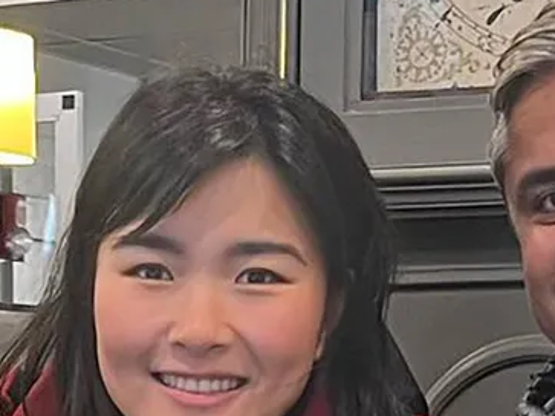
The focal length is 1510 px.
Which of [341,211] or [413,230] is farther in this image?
[413,230]

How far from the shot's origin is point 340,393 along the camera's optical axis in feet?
3.97

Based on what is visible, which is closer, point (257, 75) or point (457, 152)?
point (257, 75)

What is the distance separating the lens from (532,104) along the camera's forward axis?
113cm

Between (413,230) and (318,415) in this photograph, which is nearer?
(318,415)

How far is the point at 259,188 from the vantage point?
3.77 feet

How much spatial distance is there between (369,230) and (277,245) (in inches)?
4.3

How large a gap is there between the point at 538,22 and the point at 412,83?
471 millimetres

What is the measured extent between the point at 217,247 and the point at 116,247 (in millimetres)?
82

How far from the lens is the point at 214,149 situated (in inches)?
45.4

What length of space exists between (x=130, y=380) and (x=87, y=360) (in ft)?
0.30

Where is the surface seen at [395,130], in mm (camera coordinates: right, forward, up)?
(124, 1602, 82)

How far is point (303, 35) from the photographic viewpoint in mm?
1641

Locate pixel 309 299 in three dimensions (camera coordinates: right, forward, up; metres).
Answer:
(0.02, 1.15, -0.07)

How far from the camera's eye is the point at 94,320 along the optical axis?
120 cm

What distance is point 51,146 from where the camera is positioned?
396 cm

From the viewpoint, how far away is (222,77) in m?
1.21

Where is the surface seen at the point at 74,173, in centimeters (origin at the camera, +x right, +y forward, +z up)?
(-52, 385, 9)

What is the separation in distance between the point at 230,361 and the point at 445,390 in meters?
0.59

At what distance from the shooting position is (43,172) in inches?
159

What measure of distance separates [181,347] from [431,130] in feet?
1.85
